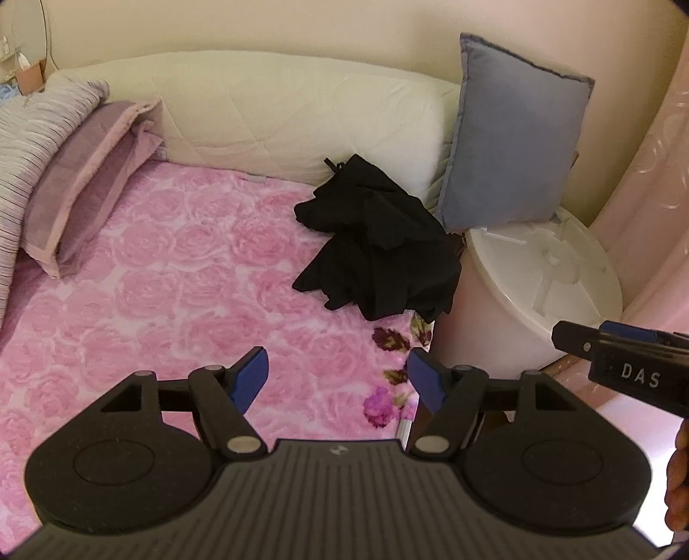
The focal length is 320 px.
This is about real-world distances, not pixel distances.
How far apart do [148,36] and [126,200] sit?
1.751ft

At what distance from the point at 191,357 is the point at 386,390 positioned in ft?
0.99

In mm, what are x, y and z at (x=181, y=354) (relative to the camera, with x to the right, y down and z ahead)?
(-251, 120, 461)

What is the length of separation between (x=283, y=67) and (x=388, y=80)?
0.735 ft

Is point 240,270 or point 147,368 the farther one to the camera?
point 240,270

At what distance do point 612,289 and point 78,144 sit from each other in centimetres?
131.3

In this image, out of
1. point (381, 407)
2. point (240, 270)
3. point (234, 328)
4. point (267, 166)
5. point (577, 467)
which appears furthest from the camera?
point (267, 166)

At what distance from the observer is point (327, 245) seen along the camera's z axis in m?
0.57

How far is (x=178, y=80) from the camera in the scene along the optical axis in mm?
589

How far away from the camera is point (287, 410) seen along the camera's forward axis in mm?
424

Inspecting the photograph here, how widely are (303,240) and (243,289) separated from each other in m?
0.15

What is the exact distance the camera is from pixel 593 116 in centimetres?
55.2

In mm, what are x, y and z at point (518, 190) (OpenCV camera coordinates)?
(381, -187, 596)

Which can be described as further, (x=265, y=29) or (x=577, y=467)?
(x=265, y=29)

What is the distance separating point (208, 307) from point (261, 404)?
7.53 inches

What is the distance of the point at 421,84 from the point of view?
565mm

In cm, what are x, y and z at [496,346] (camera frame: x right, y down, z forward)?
(35.6, 15.4, 66.4)

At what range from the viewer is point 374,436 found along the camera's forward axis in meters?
0.41

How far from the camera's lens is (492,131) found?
0.51m

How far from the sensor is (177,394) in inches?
3.32

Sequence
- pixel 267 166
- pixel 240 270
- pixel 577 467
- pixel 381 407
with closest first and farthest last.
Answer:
pixel 577 467, pixel 381 407, pixel 240 270, pixel 267 166

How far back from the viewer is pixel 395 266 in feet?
1.65

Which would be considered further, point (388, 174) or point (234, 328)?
point (388, 174)
